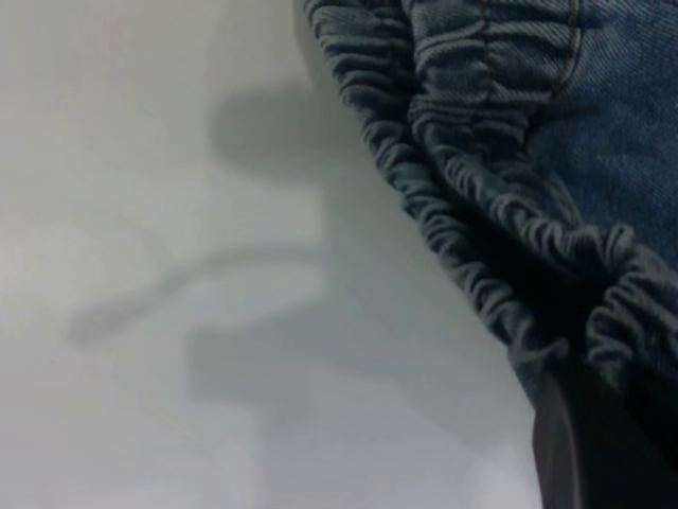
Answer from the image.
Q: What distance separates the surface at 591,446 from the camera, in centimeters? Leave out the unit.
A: 9.3
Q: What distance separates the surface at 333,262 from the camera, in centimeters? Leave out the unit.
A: 24.2
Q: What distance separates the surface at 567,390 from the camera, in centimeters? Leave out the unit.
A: 11.0
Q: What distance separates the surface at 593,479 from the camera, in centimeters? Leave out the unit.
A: 8.5
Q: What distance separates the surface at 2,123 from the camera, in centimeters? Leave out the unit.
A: 24.5
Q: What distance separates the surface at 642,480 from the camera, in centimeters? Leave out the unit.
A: 8.4
